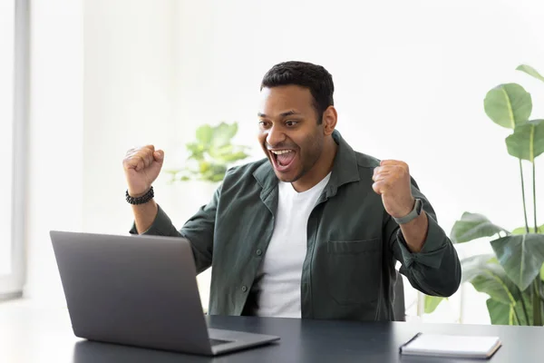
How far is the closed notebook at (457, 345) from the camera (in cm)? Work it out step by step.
Endpoints: (404, 344), (499, 348)
True span ≈ 19.3 cm
Apparent span = √((499 − 404)² + (348 − 344)²) = 95 px
Focal length ≈ 1210 px
Distance from the camera = focal length × true span ÷ apparent span = 1210 × 19.3 ÷ 95 = 245.8 cm
